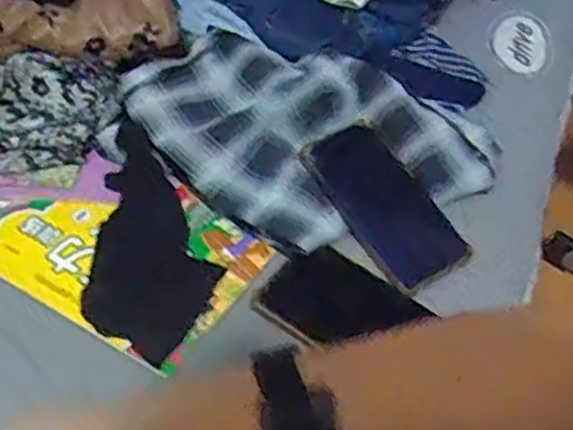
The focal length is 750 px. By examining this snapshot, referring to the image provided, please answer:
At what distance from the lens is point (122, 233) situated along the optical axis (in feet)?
1.959

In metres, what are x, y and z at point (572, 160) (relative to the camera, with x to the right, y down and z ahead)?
(0.466, -0.089, 1.217)

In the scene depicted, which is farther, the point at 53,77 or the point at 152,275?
the point at 53,77

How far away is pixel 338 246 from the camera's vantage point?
589 millimetres

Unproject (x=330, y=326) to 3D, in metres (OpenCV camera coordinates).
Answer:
(0.032, 0.081, 0.550)

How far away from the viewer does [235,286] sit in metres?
0.568

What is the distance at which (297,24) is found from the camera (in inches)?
30.89

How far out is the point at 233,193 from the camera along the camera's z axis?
59.9 centimetres

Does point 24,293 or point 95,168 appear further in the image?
point 95,168

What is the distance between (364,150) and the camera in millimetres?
638

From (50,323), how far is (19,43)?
0.258 meters

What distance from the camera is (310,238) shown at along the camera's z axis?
58.6 cm

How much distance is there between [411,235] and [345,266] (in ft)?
0.204

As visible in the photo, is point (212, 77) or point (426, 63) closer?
point (212, 77)

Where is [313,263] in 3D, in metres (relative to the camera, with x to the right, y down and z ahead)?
(0.021, 0.037, 0.572)

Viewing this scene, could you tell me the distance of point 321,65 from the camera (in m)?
0.637

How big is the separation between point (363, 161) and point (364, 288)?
0.117m

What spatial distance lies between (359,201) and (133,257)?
0.186 m

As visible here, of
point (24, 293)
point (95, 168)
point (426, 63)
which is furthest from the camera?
point (426, 63)

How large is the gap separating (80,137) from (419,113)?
291mm

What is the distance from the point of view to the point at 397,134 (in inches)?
25.35

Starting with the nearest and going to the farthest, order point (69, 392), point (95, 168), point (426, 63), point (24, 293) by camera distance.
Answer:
1. point (69, 392)
2. point (24, 293)
3. point (95, 168)
4. point (426, 63)

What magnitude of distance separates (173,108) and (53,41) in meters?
0.127
